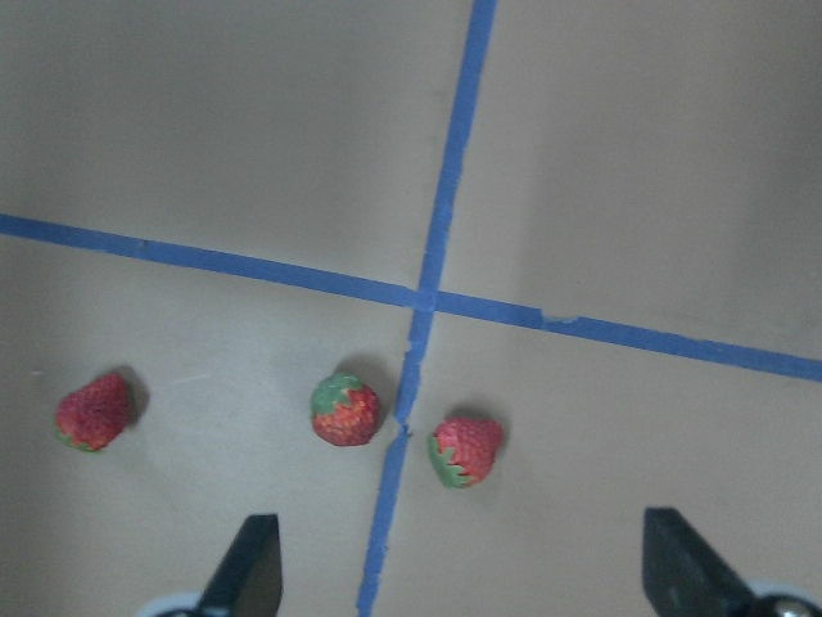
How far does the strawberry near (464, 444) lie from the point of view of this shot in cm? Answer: About 26.3cm.
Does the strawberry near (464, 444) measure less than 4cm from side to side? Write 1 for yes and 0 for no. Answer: 1
